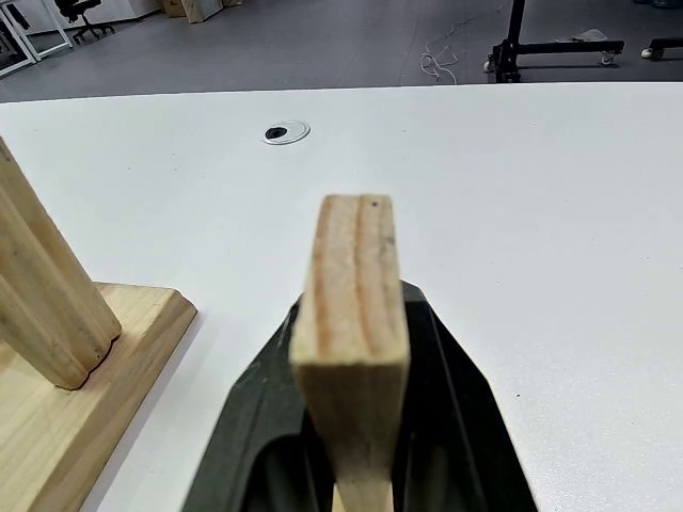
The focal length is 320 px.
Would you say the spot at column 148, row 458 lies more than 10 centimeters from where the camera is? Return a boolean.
true

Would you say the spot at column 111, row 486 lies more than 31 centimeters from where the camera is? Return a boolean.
false

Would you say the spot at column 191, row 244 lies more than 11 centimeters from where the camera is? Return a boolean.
true

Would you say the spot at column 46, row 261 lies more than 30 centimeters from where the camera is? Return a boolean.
false

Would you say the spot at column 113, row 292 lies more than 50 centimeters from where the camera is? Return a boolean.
false

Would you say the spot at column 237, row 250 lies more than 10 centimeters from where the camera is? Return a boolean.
true

